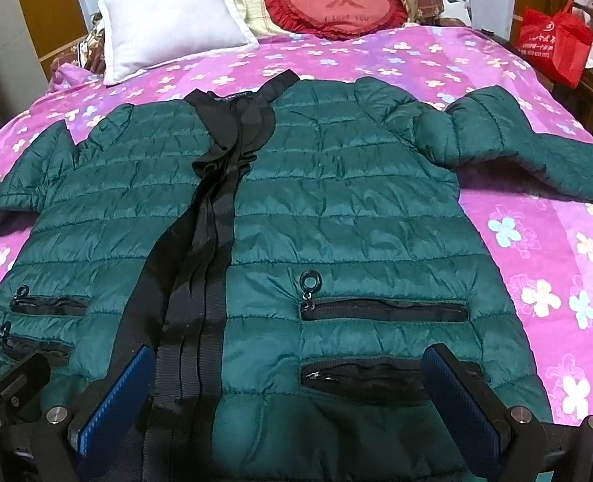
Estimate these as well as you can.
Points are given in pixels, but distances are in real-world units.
| the spot at (x=428, y=17) ↔ the spot at (x=338, y=246) distance | 1.029 meters. |
| the spot at (x=387, y=36) vs the spot at (x=338, y=246) farther | The spot at (x=387, y=36). |
| camera range gap the spot at (x=369, y=47) over the spot at (x=382, y=163) | 0.387 meters. |
| the spot at (x=205, y=41) camera range | 0.696 meters. |
| larger camera distance the spot at (x=428, y=17) or the spot at (x=485, y=293) | The spot at (x=428, y=17). |
